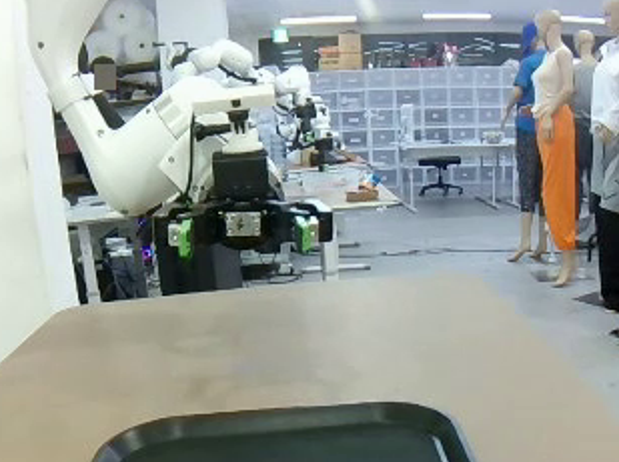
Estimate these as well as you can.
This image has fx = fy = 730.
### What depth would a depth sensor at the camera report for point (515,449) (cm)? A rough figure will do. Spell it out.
forty-six centimetres

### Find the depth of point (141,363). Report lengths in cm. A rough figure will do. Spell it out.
seventy-two centimetres

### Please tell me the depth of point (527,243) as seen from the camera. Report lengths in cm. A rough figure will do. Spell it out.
four hundred seventy-five centimetres

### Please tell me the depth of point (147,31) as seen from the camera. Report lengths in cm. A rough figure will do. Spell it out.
five hundred fifty-five centimetres

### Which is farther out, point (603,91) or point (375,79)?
point (375,79)

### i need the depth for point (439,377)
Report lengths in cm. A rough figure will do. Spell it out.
sixty-one centimetres

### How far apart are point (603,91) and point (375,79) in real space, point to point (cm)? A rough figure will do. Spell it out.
two hundred forty-one centimetres

